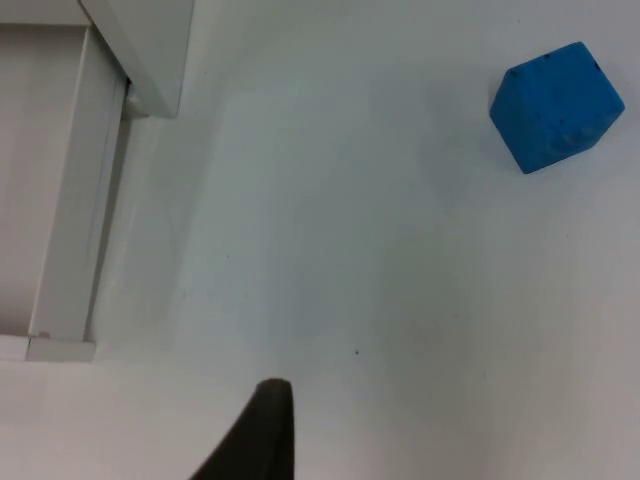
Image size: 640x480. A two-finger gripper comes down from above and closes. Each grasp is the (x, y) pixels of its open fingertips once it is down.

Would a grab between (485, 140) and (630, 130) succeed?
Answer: Yes

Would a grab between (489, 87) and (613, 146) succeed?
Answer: Yes

